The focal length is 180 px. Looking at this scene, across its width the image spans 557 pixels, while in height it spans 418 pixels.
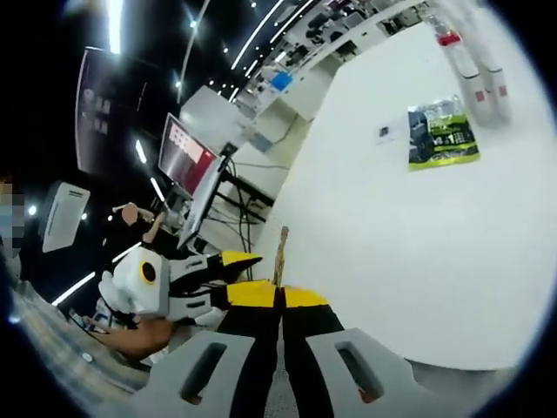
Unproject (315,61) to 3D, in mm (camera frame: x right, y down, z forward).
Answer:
(525, -2186, 2116)

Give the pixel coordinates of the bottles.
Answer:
(466, 63)

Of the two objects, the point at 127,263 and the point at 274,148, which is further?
the point at 274,148

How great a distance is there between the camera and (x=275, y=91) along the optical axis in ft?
9.665

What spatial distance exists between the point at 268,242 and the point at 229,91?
5.679m

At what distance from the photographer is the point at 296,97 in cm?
270.8

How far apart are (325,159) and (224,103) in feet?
15.935

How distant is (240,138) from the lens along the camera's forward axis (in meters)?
4.473

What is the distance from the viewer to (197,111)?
4.021 meters

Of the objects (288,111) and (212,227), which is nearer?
(212,227)

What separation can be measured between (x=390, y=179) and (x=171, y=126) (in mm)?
616

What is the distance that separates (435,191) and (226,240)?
1.836 m

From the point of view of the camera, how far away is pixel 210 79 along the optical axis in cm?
413.3

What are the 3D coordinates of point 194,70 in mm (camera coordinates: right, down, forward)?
(-2150, -3379, 3310)

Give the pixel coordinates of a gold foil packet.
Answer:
(279, 250)

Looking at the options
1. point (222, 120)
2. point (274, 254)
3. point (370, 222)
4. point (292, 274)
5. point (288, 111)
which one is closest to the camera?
point (370, 222)

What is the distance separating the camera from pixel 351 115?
0.440 metres

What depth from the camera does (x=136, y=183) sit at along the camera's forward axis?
402.3 cm

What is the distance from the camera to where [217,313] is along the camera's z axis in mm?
171
